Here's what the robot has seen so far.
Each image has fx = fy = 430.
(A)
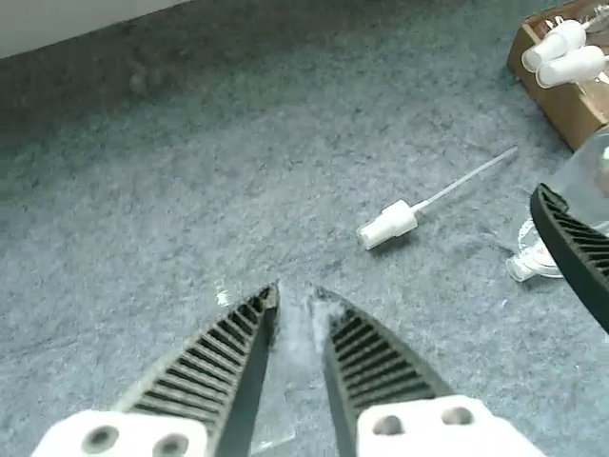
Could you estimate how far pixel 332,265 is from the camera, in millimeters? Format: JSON {"result_mm": 323}
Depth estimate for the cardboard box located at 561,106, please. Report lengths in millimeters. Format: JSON {"result_mm": 334}
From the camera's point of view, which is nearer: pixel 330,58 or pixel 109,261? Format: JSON {"result": "pixel 109,261"}
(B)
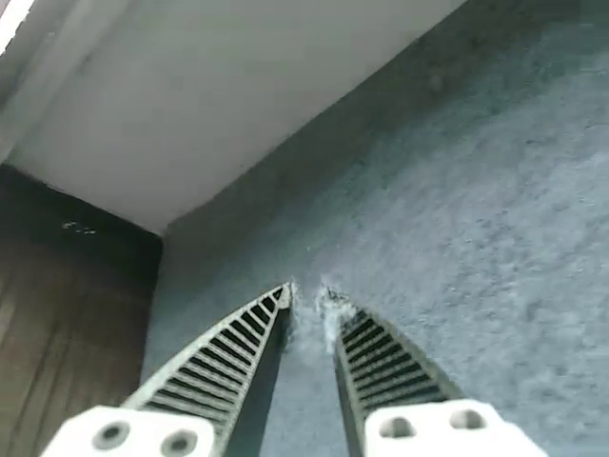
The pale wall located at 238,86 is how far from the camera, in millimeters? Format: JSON {"result_mm": 489}
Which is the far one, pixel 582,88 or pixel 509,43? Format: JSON {"result": "pixel 509,43"}
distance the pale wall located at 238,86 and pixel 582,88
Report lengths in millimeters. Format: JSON {"result_mm": 336}
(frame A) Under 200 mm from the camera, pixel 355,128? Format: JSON {"result": false}
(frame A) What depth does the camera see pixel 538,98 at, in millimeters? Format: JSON {"result_mm": 355}
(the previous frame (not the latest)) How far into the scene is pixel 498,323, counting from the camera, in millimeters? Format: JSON {"result_mm": 299}
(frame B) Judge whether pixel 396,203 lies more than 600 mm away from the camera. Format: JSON {"result": false}
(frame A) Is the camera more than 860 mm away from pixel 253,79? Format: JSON {"result": false}
